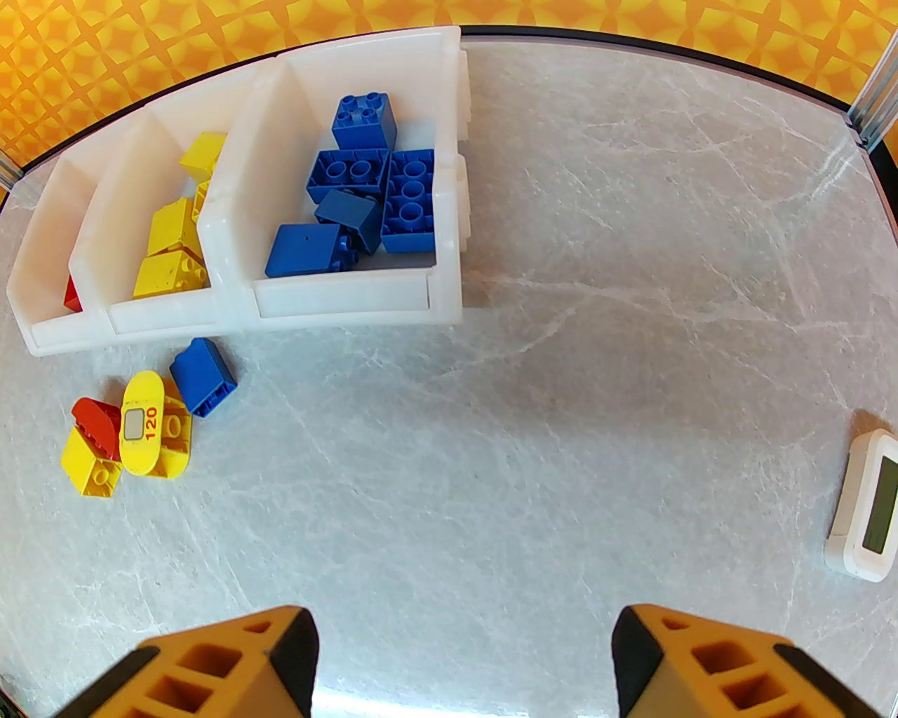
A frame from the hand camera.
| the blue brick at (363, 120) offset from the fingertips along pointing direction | 23 cm. |
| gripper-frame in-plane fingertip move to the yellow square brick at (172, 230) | Left: 19 cm, up: 6 cm. |
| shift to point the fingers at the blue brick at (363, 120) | Left: 6 cm, up: 11 cm. |
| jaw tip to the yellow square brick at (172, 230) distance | 29 cm. |
